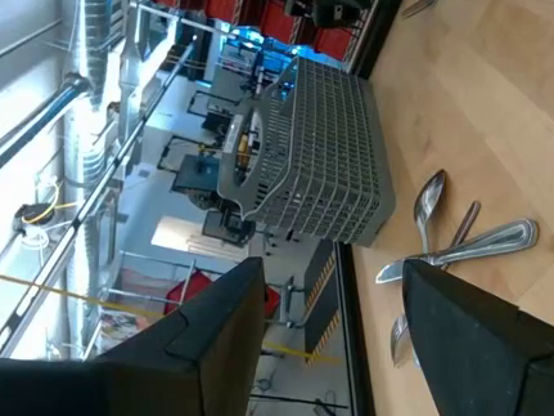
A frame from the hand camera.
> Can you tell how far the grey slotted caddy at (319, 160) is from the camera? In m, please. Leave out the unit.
0.49
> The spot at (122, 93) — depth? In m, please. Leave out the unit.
4.81
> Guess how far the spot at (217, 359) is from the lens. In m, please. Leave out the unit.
0.06
